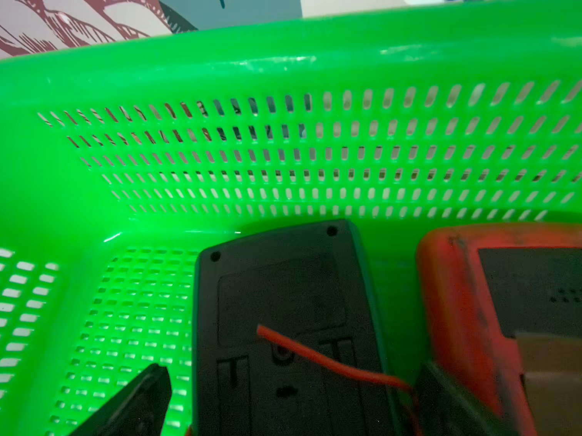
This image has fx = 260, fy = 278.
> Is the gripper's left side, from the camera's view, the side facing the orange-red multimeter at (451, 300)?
no
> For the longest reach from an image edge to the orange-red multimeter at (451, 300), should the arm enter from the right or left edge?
left
